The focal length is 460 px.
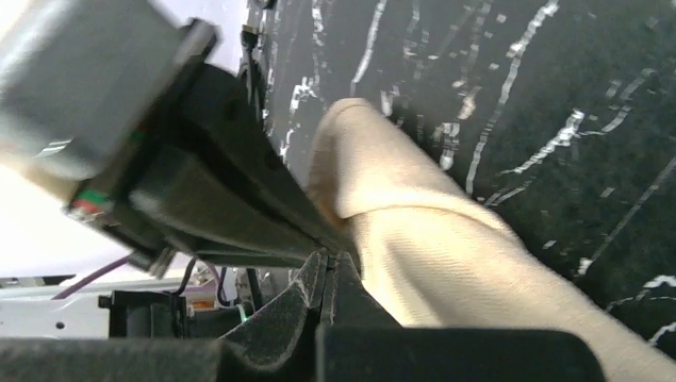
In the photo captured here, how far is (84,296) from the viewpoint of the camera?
409mm

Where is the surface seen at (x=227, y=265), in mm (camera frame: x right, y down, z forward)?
(-53, 36, 221)

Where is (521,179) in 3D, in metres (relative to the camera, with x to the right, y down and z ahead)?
(0.055, -0.003, 0.138)

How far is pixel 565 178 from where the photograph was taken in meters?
0.12

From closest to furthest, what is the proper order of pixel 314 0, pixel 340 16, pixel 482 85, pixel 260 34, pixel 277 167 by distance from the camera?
pixel 482 85, pixel 277 167, pixel 340 16, pixel 314 0, pixel 260 34

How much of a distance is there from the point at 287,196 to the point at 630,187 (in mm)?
123

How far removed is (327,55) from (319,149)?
0.10 meters

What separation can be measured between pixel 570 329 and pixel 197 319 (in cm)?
40.6

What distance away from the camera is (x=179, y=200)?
0.15 metres

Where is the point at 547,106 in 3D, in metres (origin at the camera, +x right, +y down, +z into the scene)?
(0.059, -0.024, 0.129)

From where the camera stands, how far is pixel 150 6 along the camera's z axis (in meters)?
0.10

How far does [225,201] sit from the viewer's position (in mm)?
167

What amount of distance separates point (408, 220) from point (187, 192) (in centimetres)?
7.7

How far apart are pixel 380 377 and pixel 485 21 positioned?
0.15 meters

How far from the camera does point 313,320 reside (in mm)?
88

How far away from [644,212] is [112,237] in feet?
0.55

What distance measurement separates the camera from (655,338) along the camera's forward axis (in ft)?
0.32

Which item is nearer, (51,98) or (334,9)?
(51,98)

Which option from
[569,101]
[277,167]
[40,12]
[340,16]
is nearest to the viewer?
[40,12]

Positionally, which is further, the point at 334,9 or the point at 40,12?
the point at 334,9

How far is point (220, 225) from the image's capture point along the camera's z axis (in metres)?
0.17

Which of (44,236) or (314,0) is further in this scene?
(44,236)

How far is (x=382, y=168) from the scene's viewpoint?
180 millimetres
